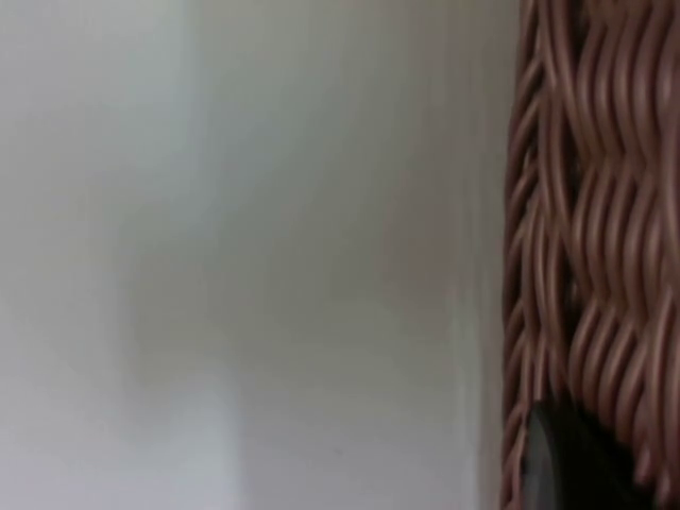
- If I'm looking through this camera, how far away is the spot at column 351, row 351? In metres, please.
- The camera is 0.15 m from the spot at column 351, row 351.
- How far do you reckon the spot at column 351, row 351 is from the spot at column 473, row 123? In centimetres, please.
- I'd say 6 cm.
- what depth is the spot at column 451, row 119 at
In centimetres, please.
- 15 cm from the camera.
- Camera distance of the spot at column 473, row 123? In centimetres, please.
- Depth: 15 cm.
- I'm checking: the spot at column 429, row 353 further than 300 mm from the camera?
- no
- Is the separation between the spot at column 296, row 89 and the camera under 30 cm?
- yes
